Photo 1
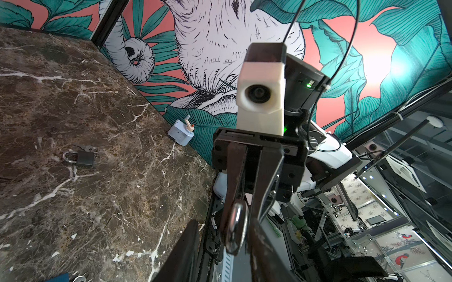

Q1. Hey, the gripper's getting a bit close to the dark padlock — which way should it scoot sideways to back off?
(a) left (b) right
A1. b

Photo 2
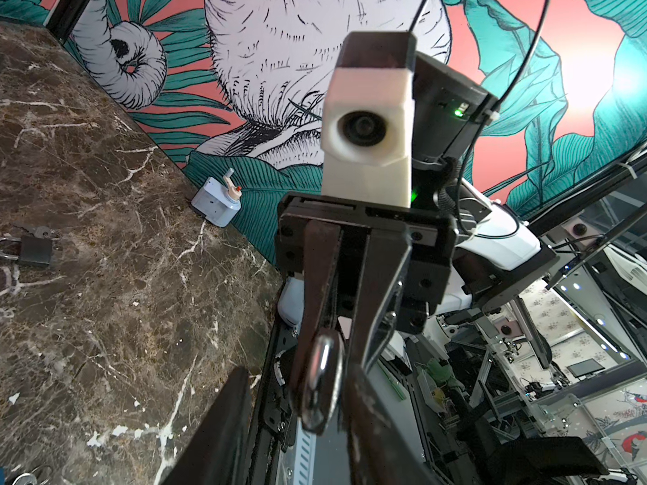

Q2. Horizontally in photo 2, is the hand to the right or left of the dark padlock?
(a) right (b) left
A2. a

